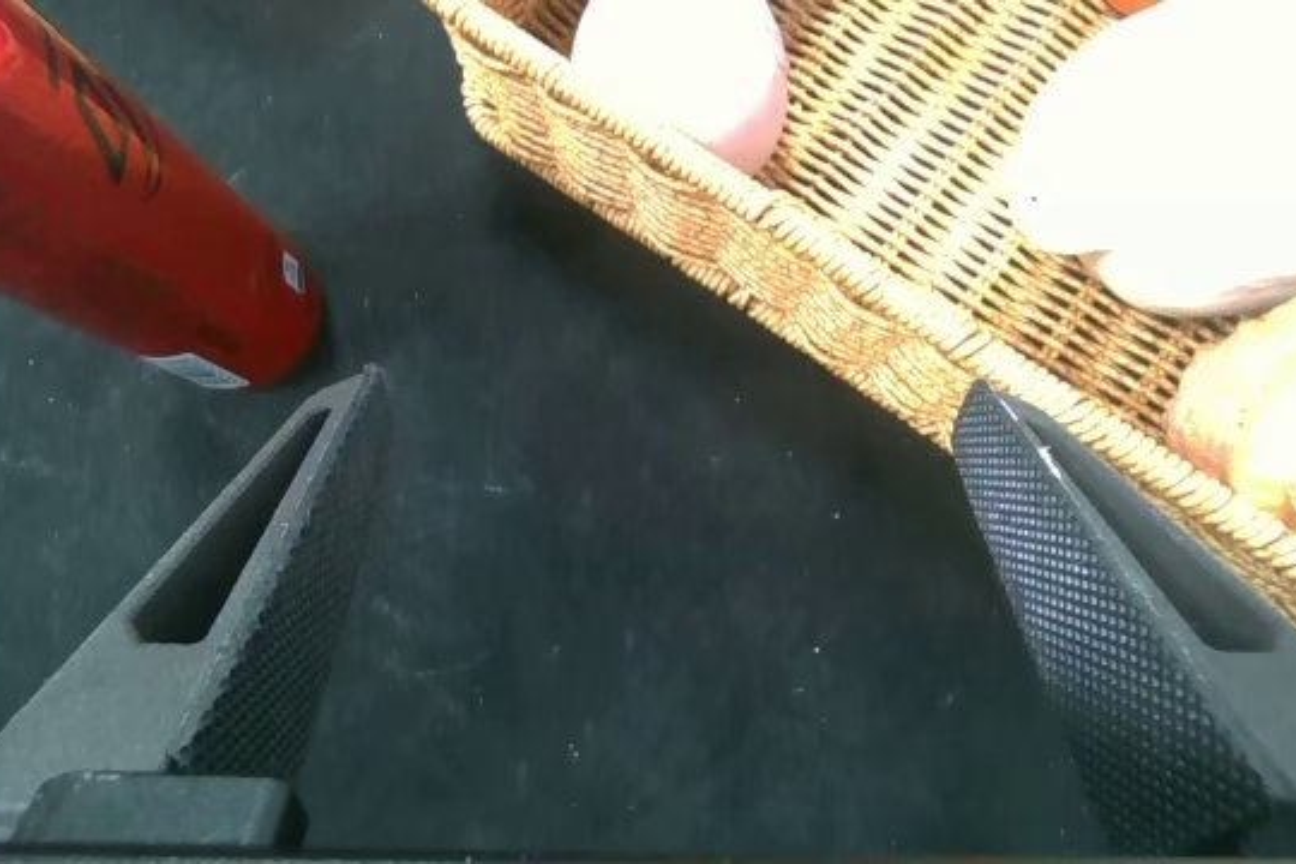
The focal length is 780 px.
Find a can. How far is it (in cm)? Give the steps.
Location: (80, 205)
Edge pixels: (24, 303), (119, 90)
Apparent span = √((119 − 24)² + (303 − 90)²) = 233 px
Real span ≈ 5.1 cm
Distance from the camera = focal length × real span / apparent span = 780 × 5.1 / 233 = 17.1 cm
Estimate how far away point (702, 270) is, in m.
0.24
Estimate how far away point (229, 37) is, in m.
0.29
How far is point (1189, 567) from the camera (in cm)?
8.6
